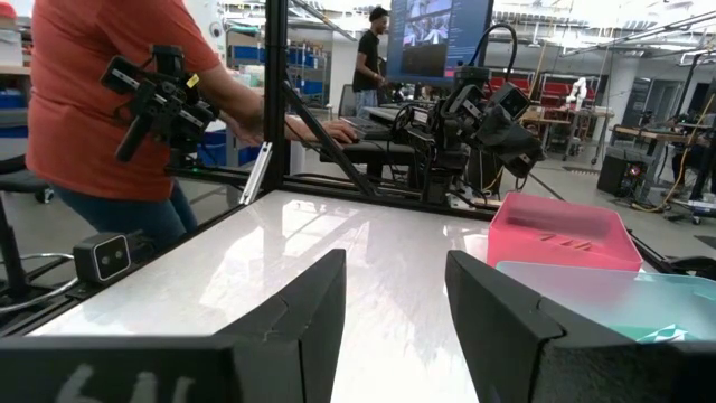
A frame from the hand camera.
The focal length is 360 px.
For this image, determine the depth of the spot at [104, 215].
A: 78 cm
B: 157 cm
A: 78 cm
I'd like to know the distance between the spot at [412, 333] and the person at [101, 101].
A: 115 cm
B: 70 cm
B: 70 cm
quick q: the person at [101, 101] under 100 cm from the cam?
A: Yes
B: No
A: Yes
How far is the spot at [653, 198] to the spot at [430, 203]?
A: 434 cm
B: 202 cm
A: 434 cm
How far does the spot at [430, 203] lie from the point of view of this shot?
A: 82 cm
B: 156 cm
A: 82 cm
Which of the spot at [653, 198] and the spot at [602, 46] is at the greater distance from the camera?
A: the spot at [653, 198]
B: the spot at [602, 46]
B: the spot at [602, 46]
